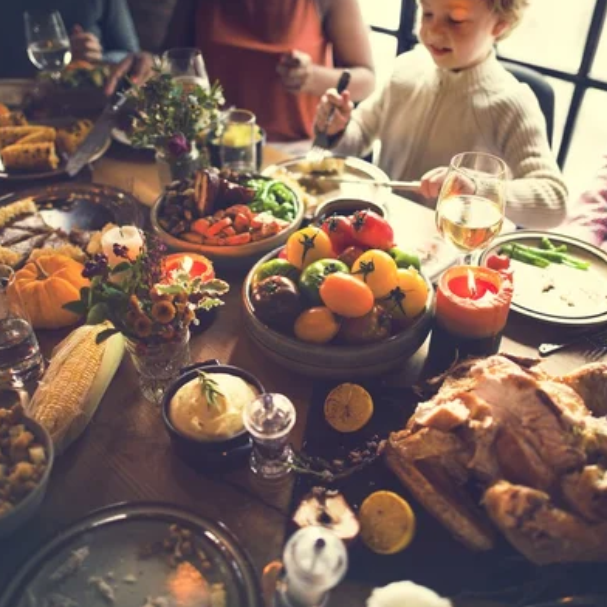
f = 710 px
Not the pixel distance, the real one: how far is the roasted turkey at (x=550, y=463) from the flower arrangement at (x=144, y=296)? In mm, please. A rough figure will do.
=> 462 millimeters.
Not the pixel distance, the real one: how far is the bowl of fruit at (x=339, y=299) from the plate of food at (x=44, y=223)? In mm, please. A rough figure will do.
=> 595 millimeters.
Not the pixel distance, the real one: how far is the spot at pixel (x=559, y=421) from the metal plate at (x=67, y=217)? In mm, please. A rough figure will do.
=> 853 millimeters.
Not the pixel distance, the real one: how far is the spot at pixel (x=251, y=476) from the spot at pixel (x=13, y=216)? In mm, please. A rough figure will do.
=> 671 millimeters.
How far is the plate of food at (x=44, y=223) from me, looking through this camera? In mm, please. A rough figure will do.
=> 1169 millimeters.
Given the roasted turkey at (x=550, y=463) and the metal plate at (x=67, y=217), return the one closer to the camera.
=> The roasted turkey.
